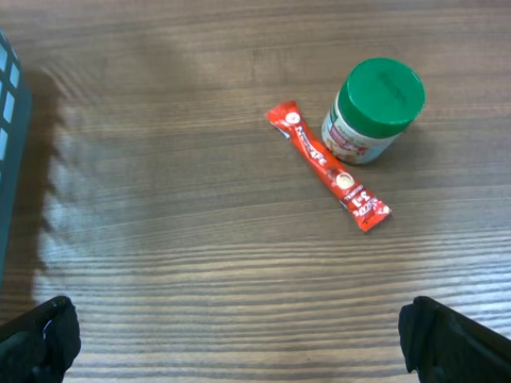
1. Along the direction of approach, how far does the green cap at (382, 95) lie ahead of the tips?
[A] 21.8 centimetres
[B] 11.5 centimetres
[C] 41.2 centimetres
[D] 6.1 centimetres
[A]
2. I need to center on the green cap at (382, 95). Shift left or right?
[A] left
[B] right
[B]
